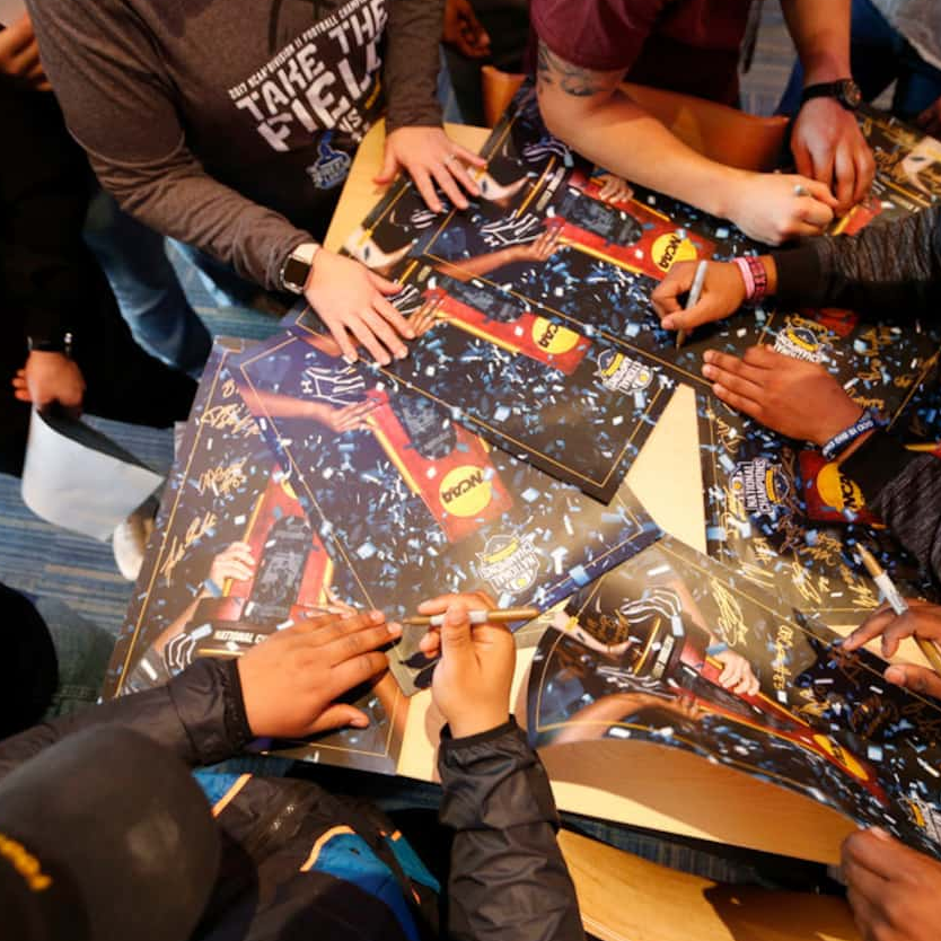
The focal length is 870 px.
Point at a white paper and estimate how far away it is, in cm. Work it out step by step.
Position in the image: (81, 477)
Opposite edges: (28, 447), (135, 508)
Apparent size = √((135 − 28)² + (508 − 447)²) = 123 px
Real size ≈ 17.0 cm
Depth = focal length × real size / apparent size = 870 × 17.0 / 123 = 120.2 cm
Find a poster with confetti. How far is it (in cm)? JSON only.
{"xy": [763, 705], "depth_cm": 81.3}
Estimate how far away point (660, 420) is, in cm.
94.8
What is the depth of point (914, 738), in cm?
83.3
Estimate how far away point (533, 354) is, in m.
0.976
